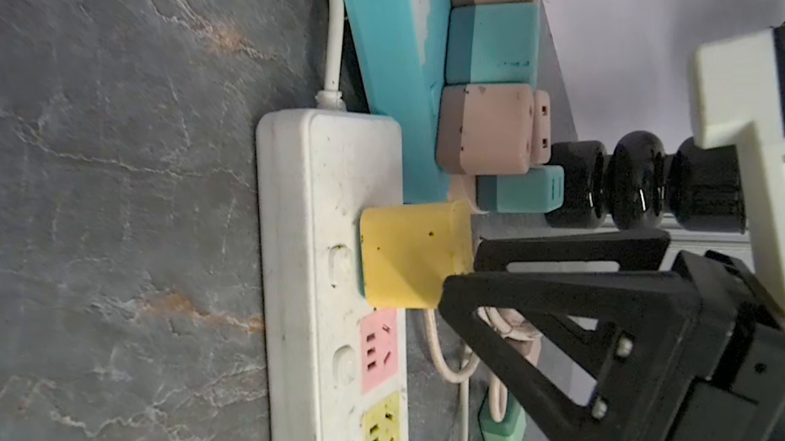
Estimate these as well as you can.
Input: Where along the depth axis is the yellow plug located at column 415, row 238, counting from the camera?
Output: ~23.5 cm
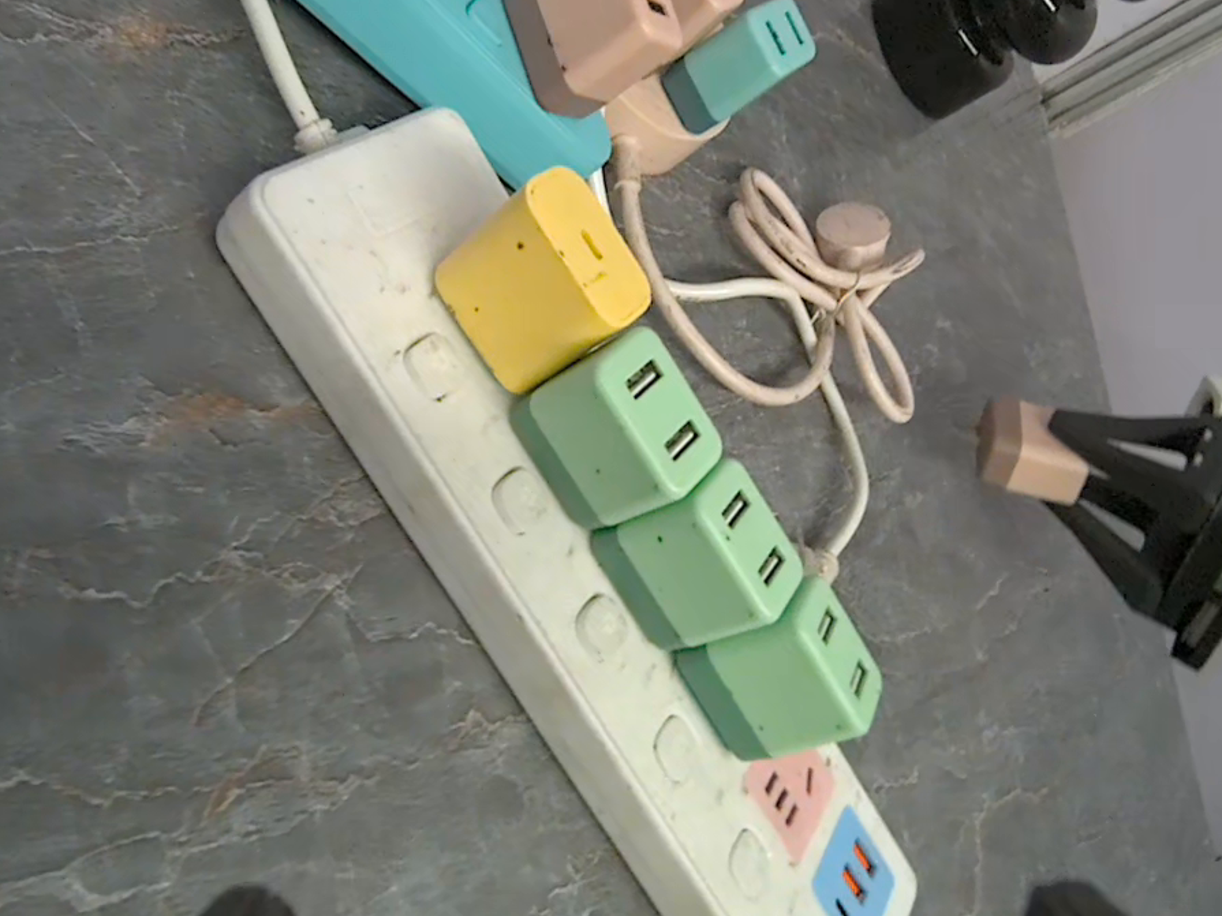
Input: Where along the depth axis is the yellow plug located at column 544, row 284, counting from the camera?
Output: ~23.5 cm
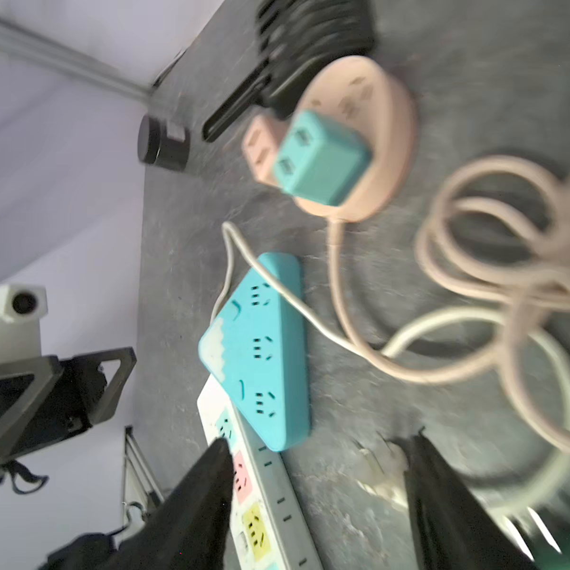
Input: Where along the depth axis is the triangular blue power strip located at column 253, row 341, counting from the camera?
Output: ~27.3 cm
